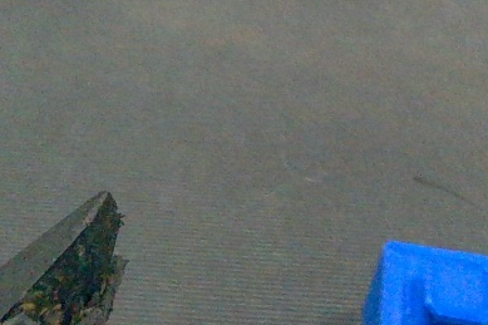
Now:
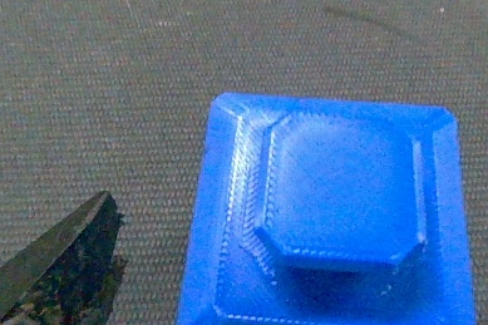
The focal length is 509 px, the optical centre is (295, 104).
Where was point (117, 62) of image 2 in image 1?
[281, 202]
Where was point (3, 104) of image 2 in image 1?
[212, 224]
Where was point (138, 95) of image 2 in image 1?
[296, 226]
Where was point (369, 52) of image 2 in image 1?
[443, 211]
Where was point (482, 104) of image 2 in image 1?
out of view
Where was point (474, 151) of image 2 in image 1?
out of view
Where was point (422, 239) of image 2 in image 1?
out of view
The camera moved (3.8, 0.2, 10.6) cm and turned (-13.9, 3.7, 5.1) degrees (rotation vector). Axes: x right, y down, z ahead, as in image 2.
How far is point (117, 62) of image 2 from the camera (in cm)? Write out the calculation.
Same point in image 1: (281, 202)
Lens distortion: small
Without the rotation = (281, 202) rotated by (13.9, -3.7, -5.1) degrees = (252, 80)
Shift in x = 252 - 117 = 135 px
Pixels from centre = 252 - 295 = -43 px
Depth = (focal length × move right - pixels from centre × move ahead) / shift = (509 × 3.8 - (-43) × 10.6) / 135 = (1934.2 - (-455.8)) / 135 = 2390 / 135 = 17.7 cm
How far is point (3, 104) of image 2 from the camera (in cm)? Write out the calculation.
Same point in image 1: (212, 224)
Lens distortion: small
Without the rotation = (212, 224) rotated by (13.9, -3.7, -5.1) degrees = (186, 107)
Shift in x = 186 - 3 = 183 px
Pixels from centre = 186 - 295 = -109 px
Depth = (focal length × move right - pixels from centre × move ahead) / shift = (509 × 3.8 - (-109) × 10.6) / 183 = (1934.2 - (-1155.4)) / 183 = 3089.6 / 183 = 16.9 cm
